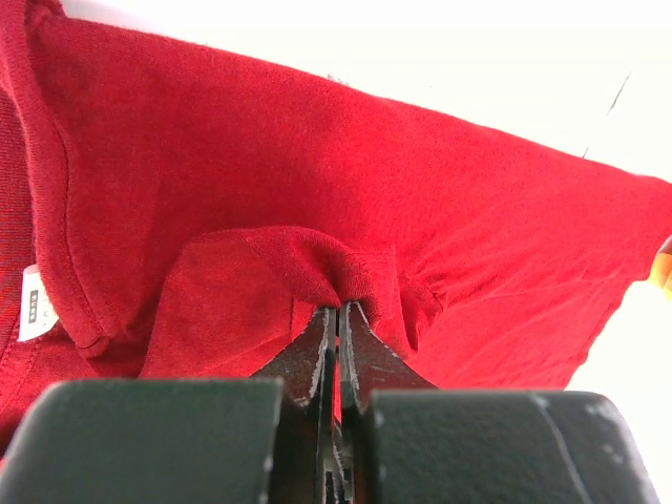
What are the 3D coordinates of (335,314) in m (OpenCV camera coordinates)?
(-0.002, 0.018, 0.125)

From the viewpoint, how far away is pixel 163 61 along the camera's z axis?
0.13 meters

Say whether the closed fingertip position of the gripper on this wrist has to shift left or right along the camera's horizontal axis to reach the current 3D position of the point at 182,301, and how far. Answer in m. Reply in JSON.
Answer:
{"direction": "left", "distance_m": 0.062}

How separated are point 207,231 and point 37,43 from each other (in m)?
0.08

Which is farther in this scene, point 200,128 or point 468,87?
point 468,87

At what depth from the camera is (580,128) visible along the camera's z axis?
0.30m

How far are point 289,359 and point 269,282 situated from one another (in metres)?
0.08

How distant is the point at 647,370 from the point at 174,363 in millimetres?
861

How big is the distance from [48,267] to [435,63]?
186 millimetres

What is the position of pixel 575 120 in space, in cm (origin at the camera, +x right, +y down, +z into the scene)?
(16.7, -9.6, 29.2)

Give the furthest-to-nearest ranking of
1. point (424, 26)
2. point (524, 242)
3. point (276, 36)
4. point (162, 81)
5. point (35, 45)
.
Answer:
point (524, 242) → point (424, 26) → point (276, 36) → point (162, 81) → point (35, 45)

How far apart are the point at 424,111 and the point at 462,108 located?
3.3cm

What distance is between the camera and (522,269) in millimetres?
337

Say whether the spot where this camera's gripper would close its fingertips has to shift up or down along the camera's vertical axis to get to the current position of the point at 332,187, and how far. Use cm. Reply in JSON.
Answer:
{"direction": "up", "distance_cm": 4.9}

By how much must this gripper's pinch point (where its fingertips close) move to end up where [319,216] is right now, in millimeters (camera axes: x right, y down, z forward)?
(-9, -36, 48)

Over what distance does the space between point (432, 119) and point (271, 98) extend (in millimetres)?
93

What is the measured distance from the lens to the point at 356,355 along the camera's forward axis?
9.2 cm

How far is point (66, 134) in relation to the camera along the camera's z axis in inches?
4.85

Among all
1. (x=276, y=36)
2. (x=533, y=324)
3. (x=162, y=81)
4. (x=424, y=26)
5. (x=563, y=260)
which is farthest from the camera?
(x=533, y=324)

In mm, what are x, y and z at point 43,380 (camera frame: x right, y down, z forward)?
(-119, 50, 162)

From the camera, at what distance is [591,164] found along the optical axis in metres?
0.33

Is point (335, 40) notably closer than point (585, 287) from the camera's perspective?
Yes

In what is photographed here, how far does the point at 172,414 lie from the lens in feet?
0.11

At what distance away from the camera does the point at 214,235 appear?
0.17 metres

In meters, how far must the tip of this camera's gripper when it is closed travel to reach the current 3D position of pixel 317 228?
0.06

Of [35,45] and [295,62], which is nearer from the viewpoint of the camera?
[35,45]

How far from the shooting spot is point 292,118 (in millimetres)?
163
